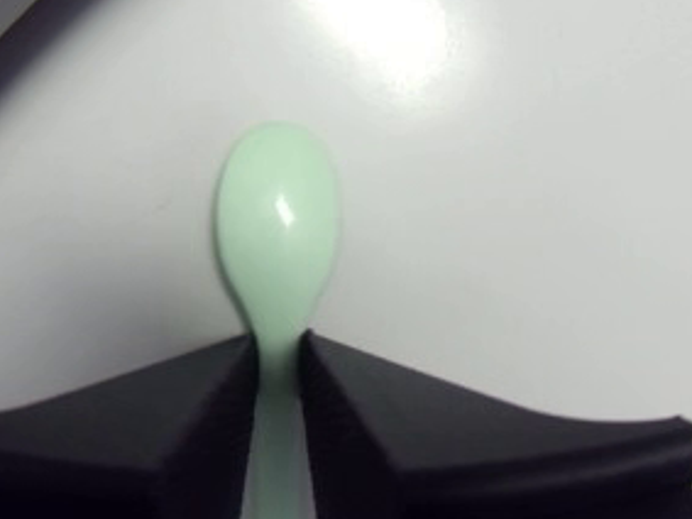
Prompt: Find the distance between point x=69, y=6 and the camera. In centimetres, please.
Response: 9.9

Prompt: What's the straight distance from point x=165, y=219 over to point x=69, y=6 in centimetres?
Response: 5.2

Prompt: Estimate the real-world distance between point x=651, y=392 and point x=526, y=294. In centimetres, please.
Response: 5.3

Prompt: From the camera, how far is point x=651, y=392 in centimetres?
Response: 13.4

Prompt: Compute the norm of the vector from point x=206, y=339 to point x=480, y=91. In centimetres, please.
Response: 7.9

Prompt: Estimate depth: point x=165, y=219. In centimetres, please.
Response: 11.0

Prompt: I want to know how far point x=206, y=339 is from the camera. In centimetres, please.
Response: 11.5

